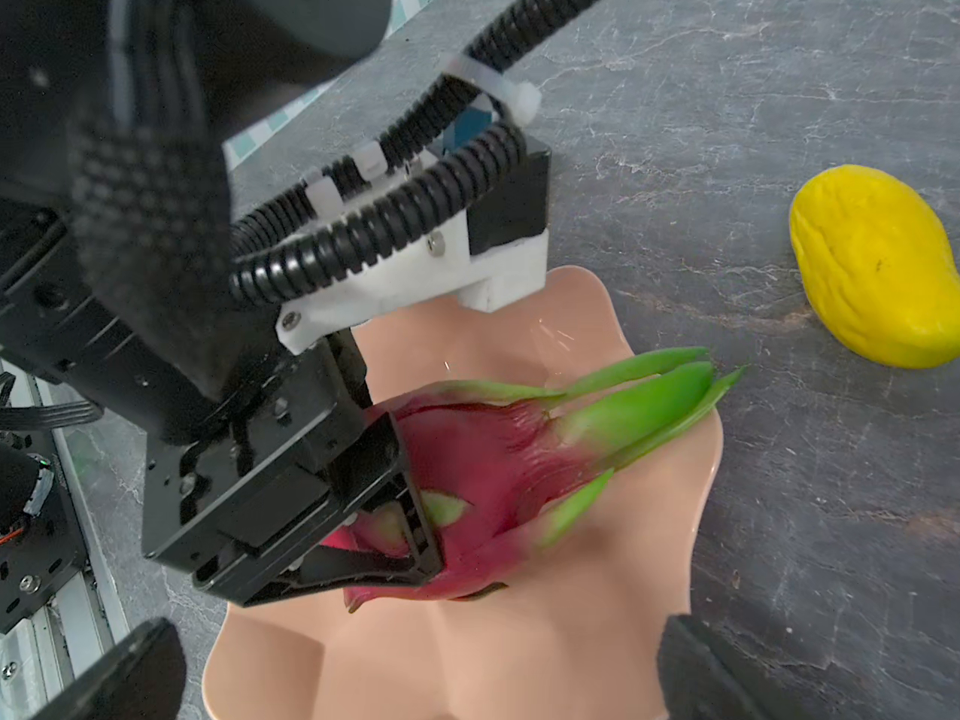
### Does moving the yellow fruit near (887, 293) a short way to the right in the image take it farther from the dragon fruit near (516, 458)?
Yes.

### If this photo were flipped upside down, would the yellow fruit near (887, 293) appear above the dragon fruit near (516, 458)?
No.

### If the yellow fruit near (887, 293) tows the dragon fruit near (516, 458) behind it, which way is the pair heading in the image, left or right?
Right.

